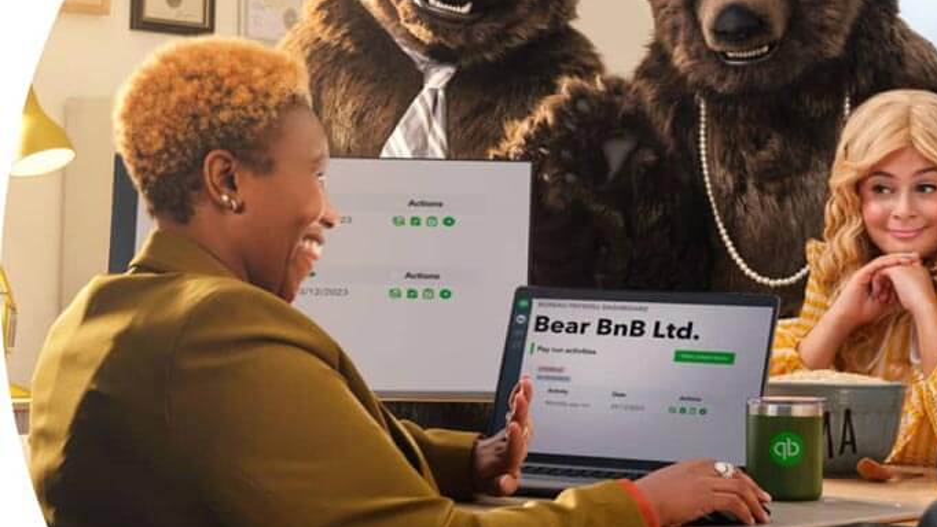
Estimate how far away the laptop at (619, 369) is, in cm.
192.5
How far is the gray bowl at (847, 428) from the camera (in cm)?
204.1
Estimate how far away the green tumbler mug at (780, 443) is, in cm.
180.0
